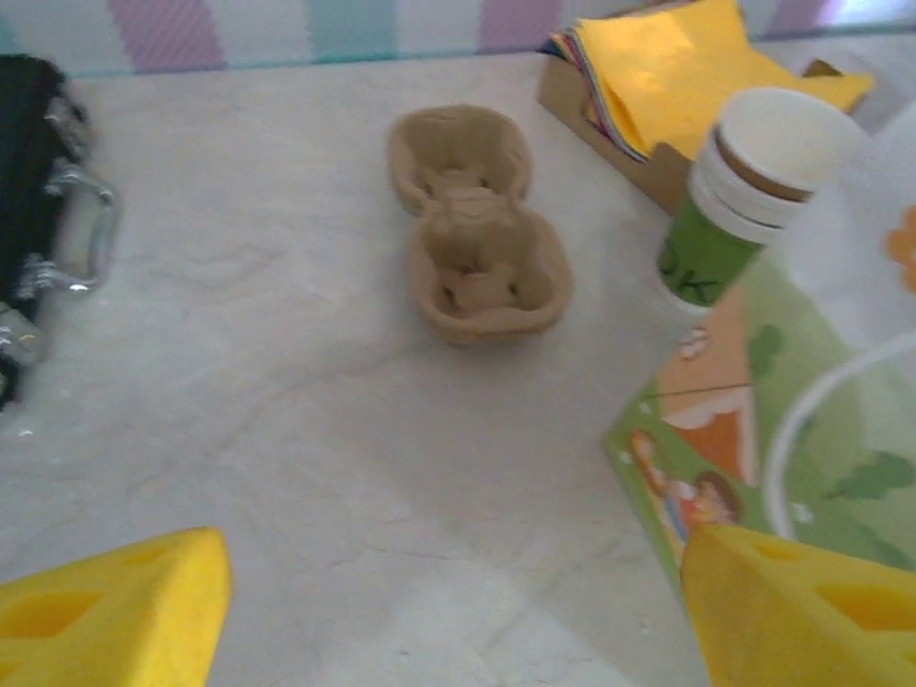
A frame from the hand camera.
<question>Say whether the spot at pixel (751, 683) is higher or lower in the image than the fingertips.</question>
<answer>lower</answer>
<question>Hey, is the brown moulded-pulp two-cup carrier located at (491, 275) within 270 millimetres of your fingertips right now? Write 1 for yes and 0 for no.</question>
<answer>0</answer>
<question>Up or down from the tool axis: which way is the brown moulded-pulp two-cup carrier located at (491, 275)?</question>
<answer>down</answer>
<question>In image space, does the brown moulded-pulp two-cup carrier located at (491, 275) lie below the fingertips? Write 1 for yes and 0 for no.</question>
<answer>0</answer>
